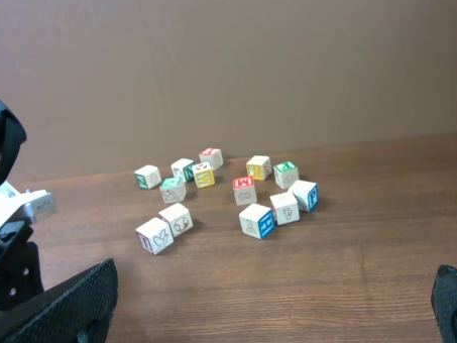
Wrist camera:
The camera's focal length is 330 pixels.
Determine the physical width of the pale wooden football-marked cube near 153,231. Round it.
~0.04 m
